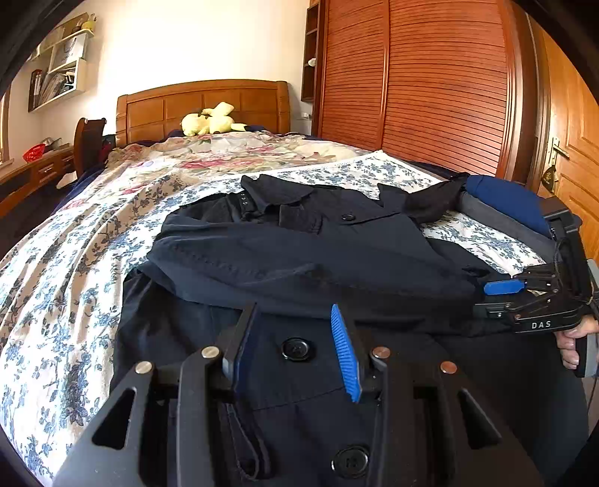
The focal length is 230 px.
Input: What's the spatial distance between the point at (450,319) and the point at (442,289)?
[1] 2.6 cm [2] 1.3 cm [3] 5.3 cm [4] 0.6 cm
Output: [3] 5.3 cm
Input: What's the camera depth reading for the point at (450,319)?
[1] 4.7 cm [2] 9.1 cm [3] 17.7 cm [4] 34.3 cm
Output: [3] 17.7 cm
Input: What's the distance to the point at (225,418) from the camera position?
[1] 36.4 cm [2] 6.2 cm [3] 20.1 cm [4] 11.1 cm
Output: [4] 11.1 cm
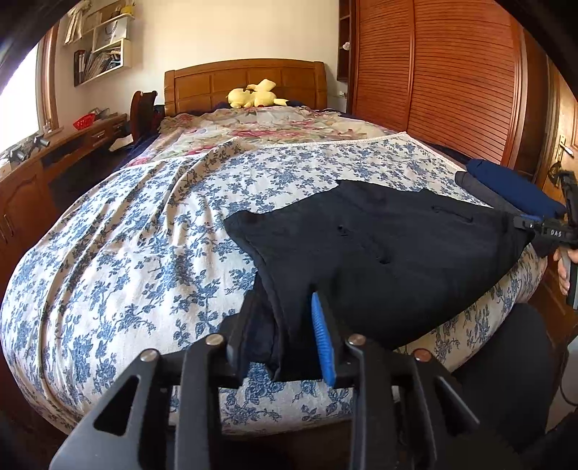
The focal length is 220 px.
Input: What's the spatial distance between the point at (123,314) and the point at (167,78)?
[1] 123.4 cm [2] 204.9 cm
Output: [2] 204.9 cm
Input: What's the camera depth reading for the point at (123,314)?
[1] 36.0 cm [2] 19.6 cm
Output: [2] 19.6 cm
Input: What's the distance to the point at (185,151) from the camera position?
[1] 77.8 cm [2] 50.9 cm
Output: [1] 77.8 cm
